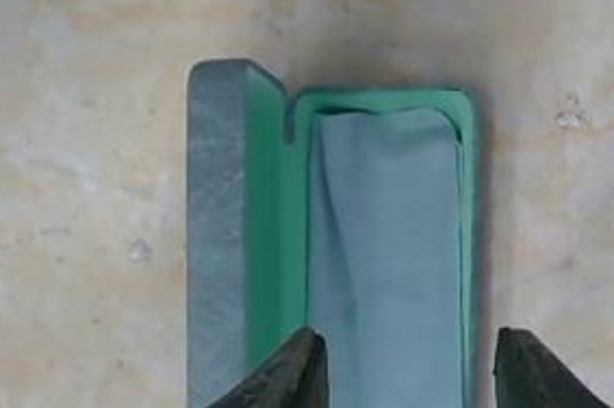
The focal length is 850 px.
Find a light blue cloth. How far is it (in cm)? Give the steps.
Position in the image: (385, 172)
Endpoints: (308, 313), (460, 310)
Size in pixels = √((460 - 308)² + (313 - 310)²) = 152 px
Physical size ≈ 5.3 cm
Depth = focal length · physical size / size in pixels = 850 · 5.3 / 152 = 29.6 cm
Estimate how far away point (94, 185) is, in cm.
33.1
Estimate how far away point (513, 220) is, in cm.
29.7
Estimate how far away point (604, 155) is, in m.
0.29
